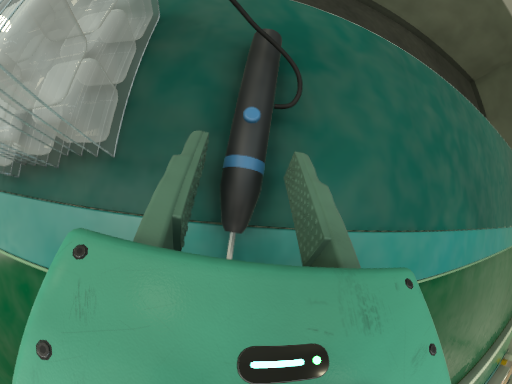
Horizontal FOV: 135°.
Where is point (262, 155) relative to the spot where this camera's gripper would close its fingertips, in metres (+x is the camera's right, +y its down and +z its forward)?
(0.009, 0.004, 0.003)

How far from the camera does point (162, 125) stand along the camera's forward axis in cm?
15.9

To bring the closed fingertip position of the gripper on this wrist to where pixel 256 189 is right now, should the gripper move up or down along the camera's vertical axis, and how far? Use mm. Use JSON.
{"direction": "down", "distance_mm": 27}

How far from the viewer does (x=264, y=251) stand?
0.527 ft

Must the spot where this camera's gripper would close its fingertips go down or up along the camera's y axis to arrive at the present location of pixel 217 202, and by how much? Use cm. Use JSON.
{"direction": "down", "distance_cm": 3.6}

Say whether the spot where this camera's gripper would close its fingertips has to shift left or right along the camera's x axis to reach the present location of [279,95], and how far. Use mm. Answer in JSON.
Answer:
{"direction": "right", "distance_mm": 26}

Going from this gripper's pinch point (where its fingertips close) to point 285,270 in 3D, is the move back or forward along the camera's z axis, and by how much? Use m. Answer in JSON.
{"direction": "back", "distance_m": 0.093}

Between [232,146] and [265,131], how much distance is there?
0.085ft

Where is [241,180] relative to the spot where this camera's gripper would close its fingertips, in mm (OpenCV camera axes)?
(-4, 21, -6)

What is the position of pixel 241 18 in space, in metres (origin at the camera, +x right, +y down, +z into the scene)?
(-0.016, -0.195, 0.189)

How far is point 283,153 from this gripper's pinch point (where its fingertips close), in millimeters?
44

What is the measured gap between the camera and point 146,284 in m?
0.038

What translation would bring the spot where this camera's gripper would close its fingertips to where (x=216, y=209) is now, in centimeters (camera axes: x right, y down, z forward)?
(-2.5, 4.2, 1.7)

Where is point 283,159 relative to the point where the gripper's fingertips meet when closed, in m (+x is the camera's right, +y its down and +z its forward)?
(0.027, 0.002, 0.033)

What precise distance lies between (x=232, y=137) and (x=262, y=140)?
0.069 ft

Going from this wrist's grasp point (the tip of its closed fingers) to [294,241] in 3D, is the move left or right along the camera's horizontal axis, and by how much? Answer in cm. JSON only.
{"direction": "right", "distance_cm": 3.5}

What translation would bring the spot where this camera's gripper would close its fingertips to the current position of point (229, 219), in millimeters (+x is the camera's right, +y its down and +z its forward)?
(-12, 46, -5)

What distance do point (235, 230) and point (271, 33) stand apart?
17.2cm

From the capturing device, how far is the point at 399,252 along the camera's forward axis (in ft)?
0.620

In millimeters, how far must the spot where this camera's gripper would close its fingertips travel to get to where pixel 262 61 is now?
78
